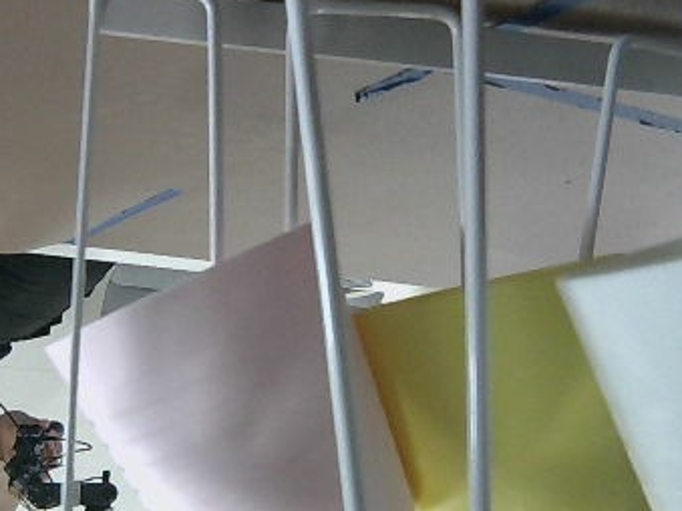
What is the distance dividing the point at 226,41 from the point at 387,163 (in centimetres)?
17.8

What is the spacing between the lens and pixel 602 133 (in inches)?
10.41

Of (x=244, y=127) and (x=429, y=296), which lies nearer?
(x=429, y=296)

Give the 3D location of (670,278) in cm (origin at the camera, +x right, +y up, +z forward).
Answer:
(4.6, -0.3, 13.7)

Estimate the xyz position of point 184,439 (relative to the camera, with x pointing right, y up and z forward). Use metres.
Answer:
(-0.034, -0.040, 0.202)

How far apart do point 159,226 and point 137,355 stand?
0.376 metres

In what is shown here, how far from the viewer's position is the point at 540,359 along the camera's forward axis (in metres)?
0.223

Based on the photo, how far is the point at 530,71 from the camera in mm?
273

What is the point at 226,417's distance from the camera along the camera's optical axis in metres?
0.201

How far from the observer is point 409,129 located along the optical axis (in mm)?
373

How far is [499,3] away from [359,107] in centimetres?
9.4

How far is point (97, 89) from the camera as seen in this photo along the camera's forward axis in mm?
329

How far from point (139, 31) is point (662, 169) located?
0.265 meters

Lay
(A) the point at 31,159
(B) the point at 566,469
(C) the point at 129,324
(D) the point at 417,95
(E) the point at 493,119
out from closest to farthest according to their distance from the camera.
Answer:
(C) the point at 129,324 < (B) the point at 566,469 < (D) the point at 417,95 < (E) the point at 493,119 < (A) the point at 31,159

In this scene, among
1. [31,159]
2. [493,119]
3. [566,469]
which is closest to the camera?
[566,469]

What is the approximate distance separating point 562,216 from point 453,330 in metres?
0.313

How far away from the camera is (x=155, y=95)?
0.337 m

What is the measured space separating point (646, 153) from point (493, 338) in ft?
0.685

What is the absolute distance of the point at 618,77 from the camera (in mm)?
263

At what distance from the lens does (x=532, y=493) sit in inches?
8.76

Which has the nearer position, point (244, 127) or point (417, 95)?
point (417, 95)

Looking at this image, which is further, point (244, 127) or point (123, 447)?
point (244, 127)

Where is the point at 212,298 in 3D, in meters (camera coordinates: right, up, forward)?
(-0.027, -0.009, 0.198)
